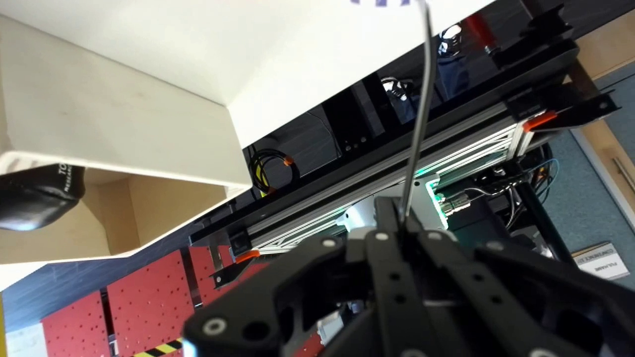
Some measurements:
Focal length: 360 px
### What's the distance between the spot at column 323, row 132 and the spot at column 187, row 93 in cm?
It comes to 213.6 cm.

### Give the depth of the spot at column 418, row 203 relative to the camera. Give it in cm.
That's 54.0 cm.

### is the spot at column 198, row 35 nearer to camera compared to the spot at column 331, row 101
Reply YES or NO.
YES

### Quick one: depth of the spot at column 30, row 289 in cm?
Looks like 347.3 cm.

